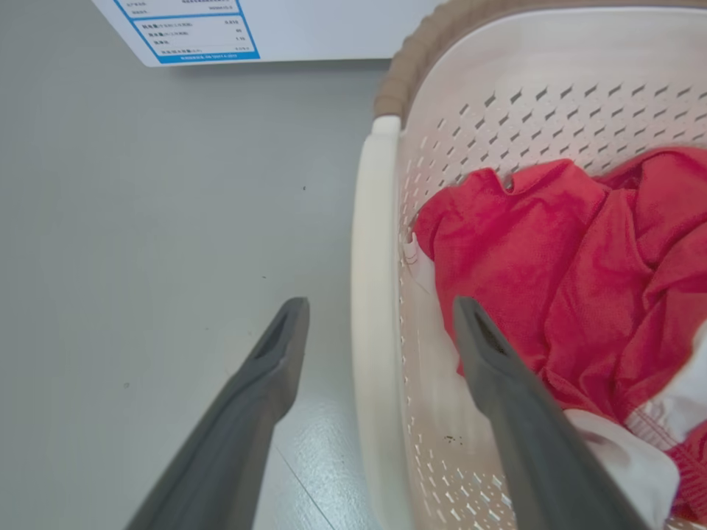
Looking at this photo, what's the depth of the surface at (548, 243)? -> Somewhere near 21.1 centimeters.
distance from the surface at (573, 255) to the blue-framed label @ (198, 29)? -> I'd say 26.9 centimeters.
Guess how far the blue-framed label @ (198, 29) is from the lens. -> Depth: 22.6 centimeters.
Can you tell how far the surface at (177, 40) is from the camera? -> The surface at (177, 40) sits about 23.6 centimeters away.
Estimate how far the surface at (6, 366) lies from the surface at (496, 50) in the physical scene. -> That's roughly 33.7 centimeters.
